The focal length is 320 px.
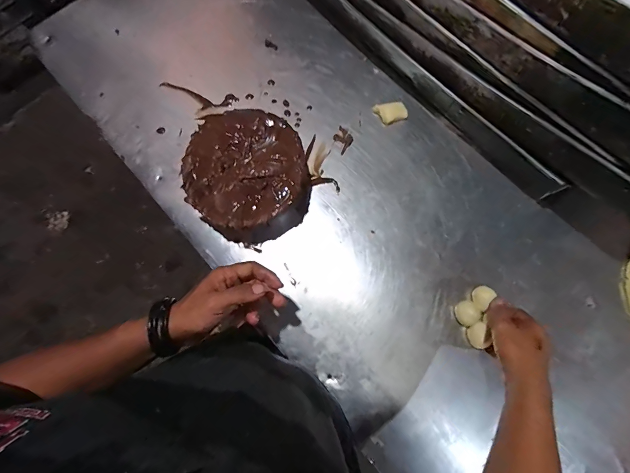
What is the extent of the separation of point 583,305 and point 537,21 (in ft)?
1.323

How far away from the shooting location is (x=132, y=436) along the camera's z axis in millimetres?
199

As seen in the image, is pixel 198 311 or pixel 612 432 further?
pixel 612 432

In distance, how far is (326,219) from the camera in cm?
52.6

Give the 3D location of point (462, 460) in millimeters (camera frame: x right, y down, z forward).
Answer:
(204, 311, 447)

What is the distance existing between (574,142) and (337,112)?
1.138 ft

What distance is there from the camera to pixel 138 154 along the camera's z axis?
1.799 ft

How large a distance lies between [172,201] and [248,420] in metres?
0.386

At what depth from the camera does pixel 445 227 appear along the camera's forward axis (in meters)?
0.524

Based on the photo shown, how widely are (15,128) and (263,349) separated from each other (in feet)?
4.937

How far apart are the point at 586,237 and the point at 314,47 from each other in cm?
57.5

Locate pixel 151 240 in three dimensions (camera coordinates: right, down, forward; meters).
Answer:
(-0.681, 0.018, 1.343)

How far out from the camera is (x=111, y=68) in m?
0.595

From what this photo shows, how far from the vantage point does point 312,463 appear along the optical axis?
0.247 meters

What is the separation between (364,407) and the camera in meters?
0.461

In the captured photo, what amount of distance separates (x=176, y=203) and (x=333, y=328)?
32.8 centimetres

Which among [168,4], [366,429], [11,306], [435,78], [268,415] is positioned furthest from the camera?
[11,306]

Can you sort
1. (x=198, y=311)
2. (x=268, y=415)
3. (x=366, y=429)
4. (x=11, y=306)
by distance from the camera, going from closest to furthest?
1. (x=268, y=415)
2. (x=198, y=311)
3. (x=366, y=429)
4. (x=11, y=306)

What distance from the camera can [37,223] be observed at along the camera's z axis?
128.4cm

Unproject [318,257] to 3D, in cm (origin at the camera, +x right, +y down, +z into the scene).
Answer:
(0.5, 3.4, 51.2)

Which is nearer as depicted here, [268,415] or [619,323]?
[268,415]

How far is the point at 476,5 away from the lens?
0.391 meters

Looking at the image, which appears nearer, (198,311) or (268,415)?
(268,415)
